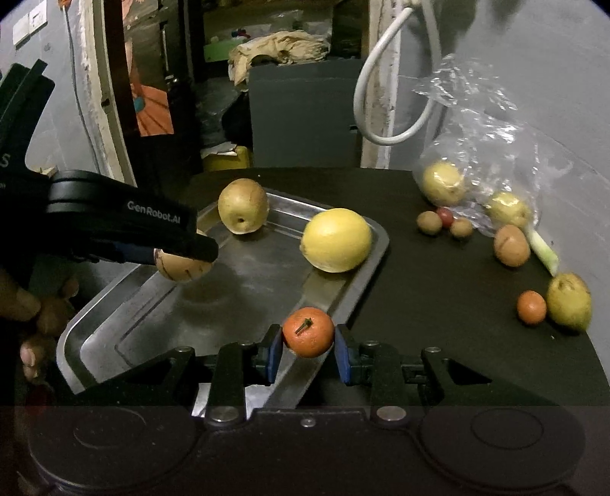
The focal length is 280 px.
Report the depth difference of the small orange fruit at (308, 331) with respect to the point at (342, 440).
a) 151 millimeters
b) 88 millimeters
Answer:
b
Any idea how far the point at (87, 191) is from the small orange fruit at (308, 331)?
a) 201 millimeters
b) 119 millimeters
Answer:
b
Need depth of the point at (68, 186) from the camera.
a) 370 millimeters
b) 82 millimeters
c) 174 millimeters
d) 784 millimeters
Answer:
b
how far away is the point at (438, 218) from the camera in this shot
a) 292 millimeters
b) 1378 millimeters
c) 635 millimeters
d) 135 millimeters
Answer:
a
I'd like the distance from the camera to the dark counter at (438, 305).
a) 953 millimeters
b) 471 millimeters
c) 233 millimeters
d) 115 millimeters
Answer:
c
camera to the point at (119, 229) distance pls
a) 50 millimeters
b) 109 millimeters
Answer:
b
